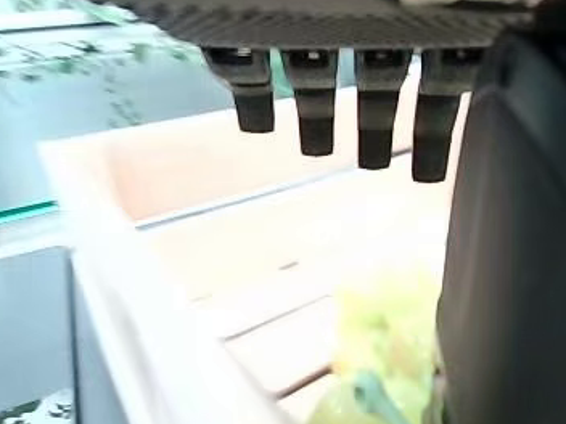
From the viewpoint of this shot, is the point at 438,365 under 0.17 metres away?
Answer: Yes
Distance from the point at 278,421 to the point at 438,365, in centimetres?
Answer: Straight line: 3.4 centimetres.
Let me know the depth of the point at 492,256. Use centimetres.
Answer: Maybe 6.2 centimetres.
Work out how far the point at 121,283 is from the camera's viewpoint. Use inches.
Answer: About 6.4 inches from the camera.
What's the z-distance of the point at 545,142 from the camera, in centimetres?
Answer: About 5.2 centimetres from the camera.
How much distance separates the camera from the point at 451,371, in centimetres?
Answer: Approximately 7.7 centimetres.
